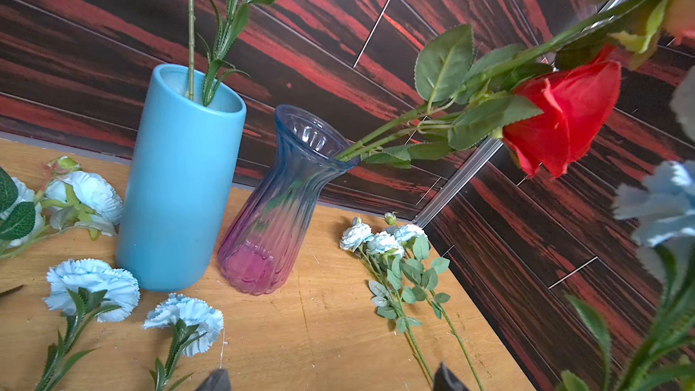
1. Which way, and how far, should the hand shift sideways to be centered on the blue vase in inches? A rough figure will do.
left: 5
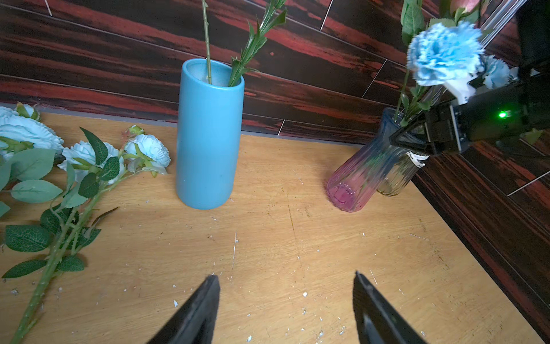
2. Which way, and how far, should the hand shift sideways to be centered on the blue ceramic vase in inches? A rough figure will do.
left: 4
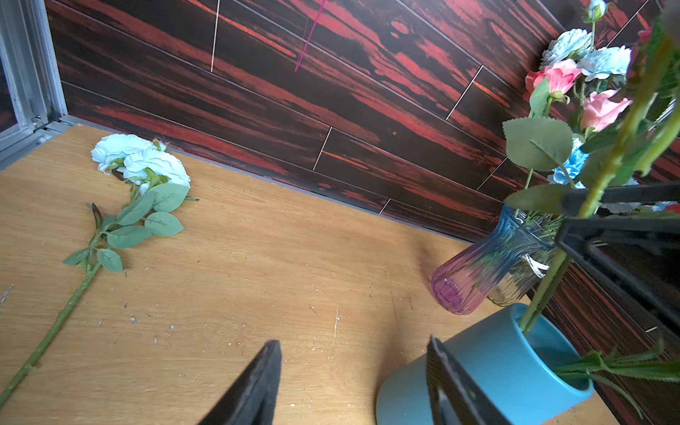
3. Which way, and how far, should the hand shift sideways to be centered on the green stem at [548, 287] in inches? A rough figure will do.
right: 6
